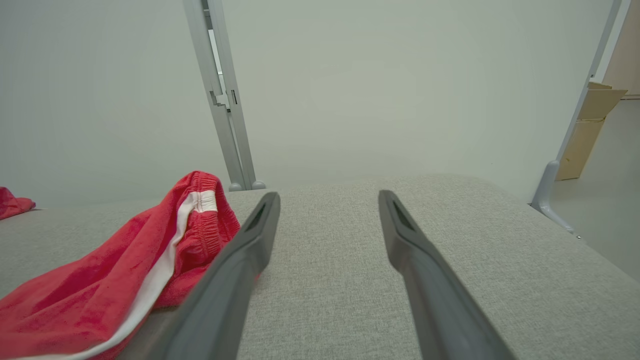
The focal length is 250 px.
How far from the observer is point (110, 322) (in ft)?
0.551

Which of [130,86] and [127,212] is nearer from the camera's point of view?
[127,212]

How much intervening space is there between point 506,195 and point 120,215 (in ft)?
2.026

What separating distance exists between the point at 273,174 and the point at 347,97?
0.985 ft

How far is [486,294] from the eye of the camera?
22.6 cm

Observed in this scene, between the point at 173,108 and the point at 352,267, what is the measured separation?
0.615 metres

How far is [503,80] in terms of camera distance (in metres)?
0.650

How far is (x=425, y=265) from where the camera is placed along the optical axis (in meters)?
0.072

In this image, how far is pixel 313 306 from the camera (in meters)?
0.223

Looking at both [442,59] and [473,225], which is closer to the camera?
[473,225]

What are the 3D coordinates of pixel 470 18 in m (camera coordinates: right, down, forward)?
(0.360, -0.387, 0.578)

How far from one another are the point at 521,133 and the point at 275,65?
2.406 ft

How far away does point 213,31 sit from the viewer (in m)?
0.560

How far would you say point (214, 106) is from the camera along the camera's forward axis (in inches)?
24.92

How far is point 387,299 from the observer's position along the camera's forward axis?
0.744 ft

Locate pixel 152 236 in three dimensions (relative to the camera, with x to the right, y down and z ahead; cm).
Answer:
(-14.1, 4.8, 20.5)

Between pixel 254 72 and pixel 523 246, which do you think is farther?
pixel 254 72
